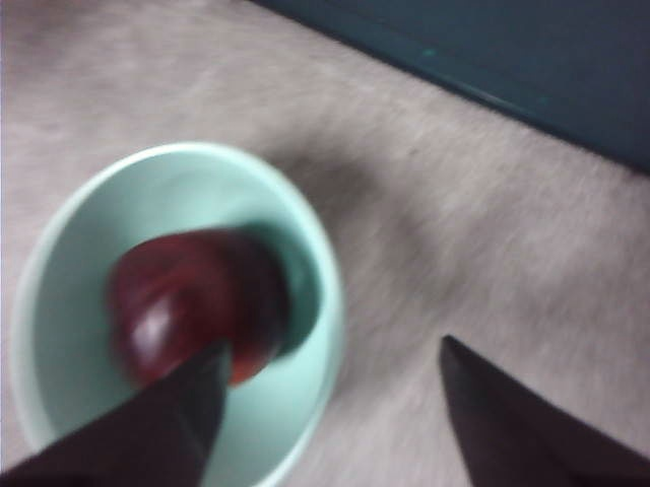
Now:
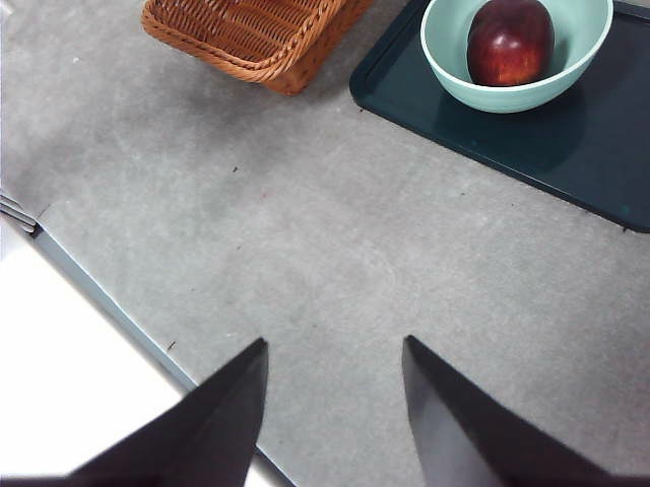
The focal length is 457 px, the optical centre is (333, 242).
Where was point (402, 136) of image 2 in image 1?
[305, 46]
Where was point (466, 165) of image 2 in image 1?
[417, 97]
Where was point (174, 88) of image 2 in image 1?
out of view
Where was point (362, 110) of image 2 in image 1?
[233, 0]
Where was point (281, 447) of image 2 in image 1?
out of view
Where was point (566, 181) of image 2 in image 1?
[597, 118]
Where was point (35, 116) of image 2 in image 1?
out of view
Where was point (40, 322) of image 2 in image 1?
out of view
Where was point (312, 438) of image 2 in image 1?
out of view
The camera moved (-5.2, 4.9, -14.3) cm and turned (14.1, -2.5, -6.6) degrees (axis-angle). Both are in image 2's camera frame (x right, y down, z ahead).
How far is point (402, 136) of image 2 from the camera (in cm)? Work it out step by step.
Same point in image 1: (305, 46)
Lens distortion: small
Without the rotation = (305, 46) rotated by (-14.1, 2.5, 6.6) degrees = (341, 168)
Disparity in x = 341 − 402 = -61 px
Pixels from centre = 341 − 333 = 8 px
Depth = (focal length × move right − pixels from centre × move ahead) ÷ disparity = (457 × (-5.2) − 8 × (-14.3)) ÷ (-61) = (-2376.4 − (-114.4)) ÷ (-61) = -2262 ÷ (-61) = 37.1 cm
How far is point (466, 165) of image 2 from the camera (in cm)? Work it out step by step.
Same point in image 1: (417, 97)
Lens distortion: small
Without the rotation = (417, 97) rotated by (-14.1, 2.5, 6.6) degrees = (443, 224)
Disparity in y = 224 − 165 = 59 px
Pixels from centre = 224 − 242 = -18 px
Depth = (focal length × move down − pixels from centre × move ahead) ÷ disparity = (457 × 4.9 − (-18) × (-14.3)) ÷ 59 = (2239.3 − 257.4) ÷ 59 = 1981.9 ÷ 59 = 33.6 cm
